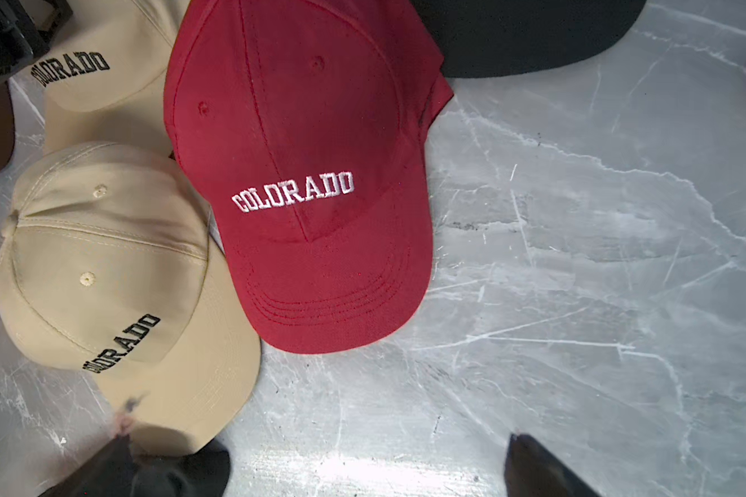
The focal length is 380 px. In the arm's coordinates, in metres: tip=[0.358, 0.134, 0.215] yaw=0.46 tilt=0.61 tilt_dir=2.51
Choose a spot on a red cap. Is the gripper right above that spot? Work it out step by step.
Red cap: pixel (300, 145)
Spot straight below the gripper: (405, 333)
Gap right in the picture ~ -0.048 m
Gap up in the picture ~ 0.111 m
Picture right, in the arm's axes = (cos(yaw), sin(yaw)) = (cos(0.46), sin(0.46)) = (0.896, 0.444)
Picture up, in the arm's axes = (-sin(yaw), cos(yaw)) = (-0.444, 0.896)
Move = gap right * picture right + gap up * picture up = -0.048 * (0.896, 0.444) + 0.111 * (-0.444, 0.896) = (-0.092, 0.078) m
Goal = tip + move = (0.358, 0.134) + (-0.092, 0.078) = (0.266, 0.212) m
Length of the move = sqrt((-0.092)**2 + 0.078**2) = 0.121 m
Lined up (within 0.02 m)? 0.121 >= 0.02, so no
